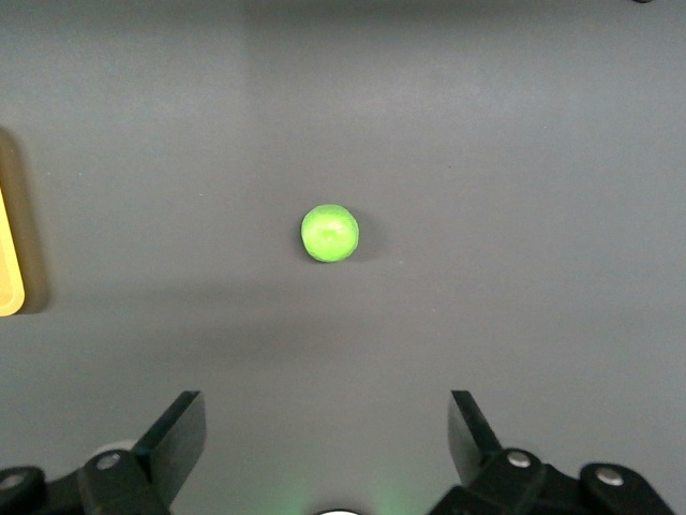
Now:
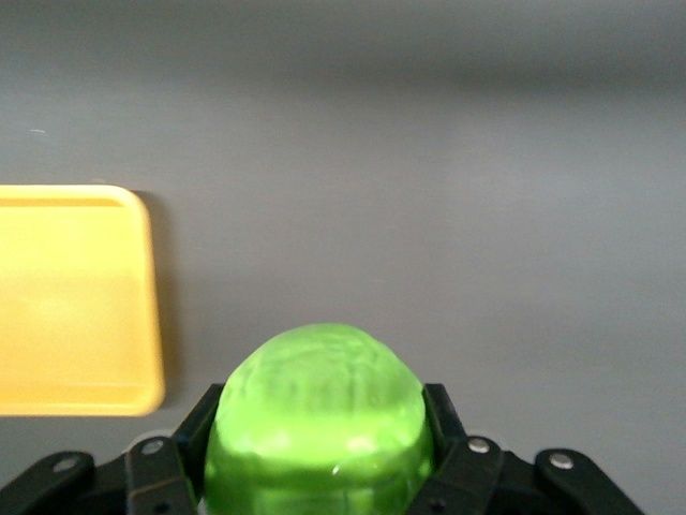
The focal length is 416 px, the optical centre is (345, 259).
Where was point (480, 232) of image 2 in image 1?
[274, 151]
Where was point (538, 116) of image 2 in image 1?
[311, 48]
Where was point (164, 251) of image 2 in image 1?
[15, 179]
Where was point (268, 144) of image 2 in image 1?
[89, 83]
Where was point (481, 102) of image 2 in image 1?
[262, 38]
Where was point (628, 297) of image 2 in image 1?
[406, 202]
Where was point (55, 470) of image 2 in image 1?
on the gripper
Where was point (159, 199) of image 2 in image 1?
[4, 133]
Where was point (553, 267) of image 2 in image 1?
[339, 179]
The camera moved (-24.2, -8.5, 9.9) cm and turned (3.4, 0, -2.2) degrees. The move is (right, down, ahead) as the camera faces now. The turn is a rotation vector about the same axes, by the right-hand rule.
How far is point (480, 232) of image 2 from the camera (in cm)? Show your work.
Same point in image 1: (274, 151)
Lens distortion: small
With the camera's turn undone = (274, 151) rotated by (-3.4, 0, 2.2) degrees = (279, 174)
Shift in x = 279 - 480 = -201 px
Pixels from centre = 279 - 345 = -66 px
Depth = (focal length * move right - pixels from centre * move ahead) / shift = (416 * (-24.2) - (-66) * 9.9) / (-201) = (-10067.2 - (-653.4)) / (-201) = -9413.8 / (-201) = 46.8 cm
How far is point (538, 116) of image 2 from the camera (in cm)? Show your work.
Same point in image 1: (311, 48)
Lens distortion: small
With the camera's turn undone = (311, 48) rotated by (-3.4, 0, 2.2) degrees = (319, 77)
Shift in x = 319 - 538 = -219 px
Pixels from centre = 319 - 345 = -26 px
Depth = (focal length * move right - pixels from centre * move ahead) / shift = (416 * (-24.2) - (-26) * 9.9) / (-219) = (-10067.2 - (-257.4)) / (-219) = -9809.8 / (-219) = 44.8 cm
